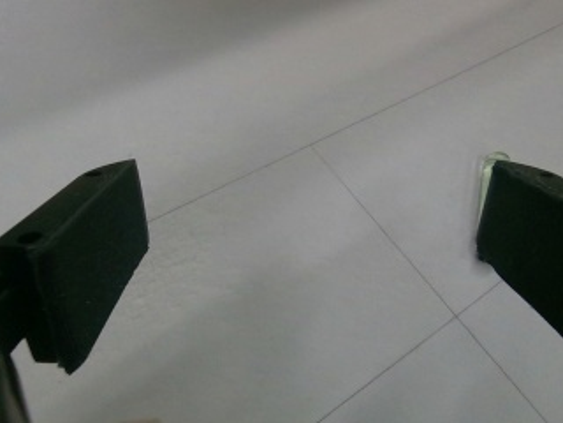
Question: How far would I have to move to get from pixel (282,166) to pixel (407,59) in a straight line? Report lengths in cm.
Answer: Approximately 10.4 centimeters.

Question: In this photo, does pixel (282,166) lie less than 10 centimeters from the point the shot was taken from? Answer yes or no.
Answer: No.

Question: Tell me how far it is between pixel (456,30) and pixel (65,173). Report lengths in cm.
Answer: Approximately 22.5 centimeters.

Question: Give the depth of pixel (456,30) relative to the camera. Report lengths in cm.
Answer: Approximately 22.5 centimeters.

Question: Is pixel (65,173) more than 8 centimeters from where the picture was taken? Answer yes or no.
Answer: Yes.

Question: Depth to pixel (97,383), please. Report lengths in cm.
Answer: Approximately 11.9 centimeters.

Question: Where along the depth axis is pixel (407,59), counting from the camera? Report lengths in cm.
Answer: Approximately 20.9 centimeters.

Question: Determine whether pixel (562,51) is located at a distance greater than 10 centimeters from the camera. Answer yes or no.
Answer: Yes.

